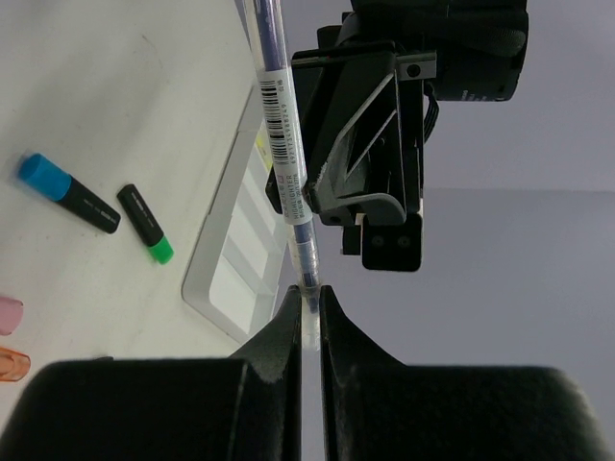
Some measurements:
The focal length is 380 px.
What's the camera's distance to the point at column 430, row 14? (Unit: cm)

Around 23 centimetres.

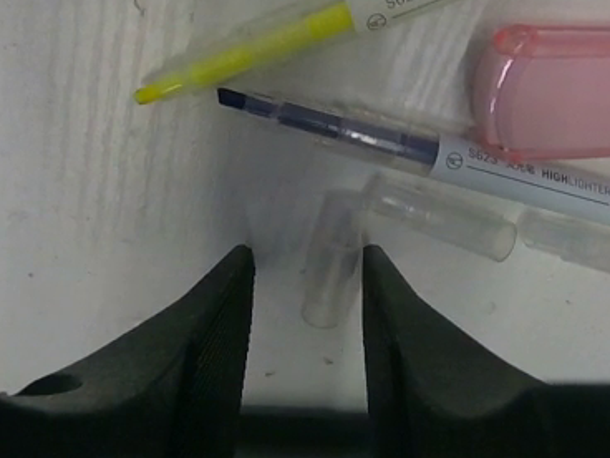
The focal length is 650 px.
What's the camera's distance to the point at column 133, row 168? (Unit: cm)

Around 14 centimetres.

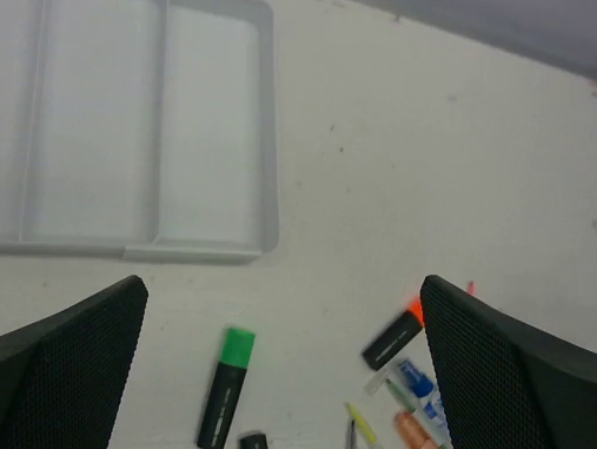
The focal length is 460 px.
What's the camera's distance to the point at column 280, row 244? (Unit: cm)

Around 47 centimetres.

